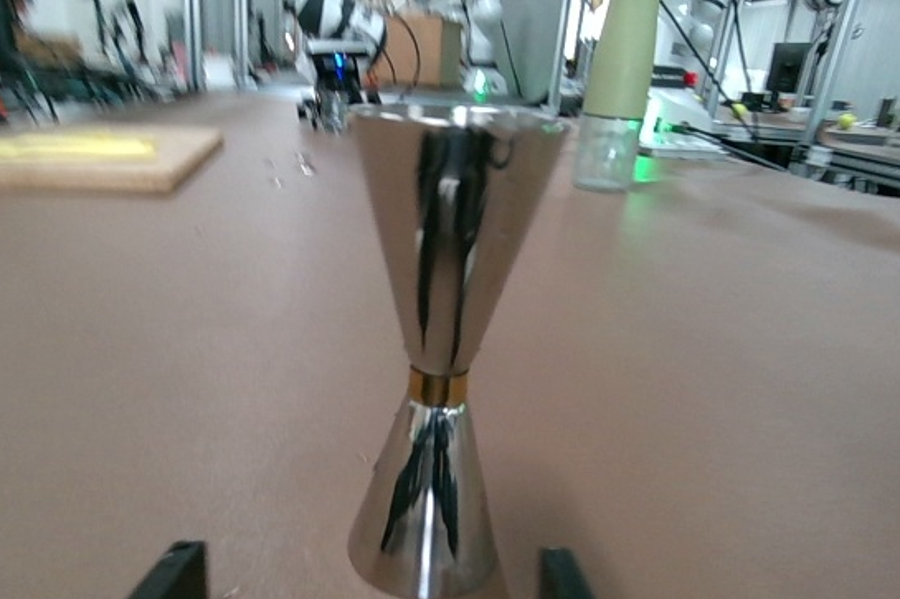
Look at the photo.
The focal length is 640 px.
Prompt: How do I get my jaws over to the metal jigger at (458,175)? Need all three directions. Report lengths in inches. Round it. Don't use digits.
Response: one inch to the right, four inches up, two inches back

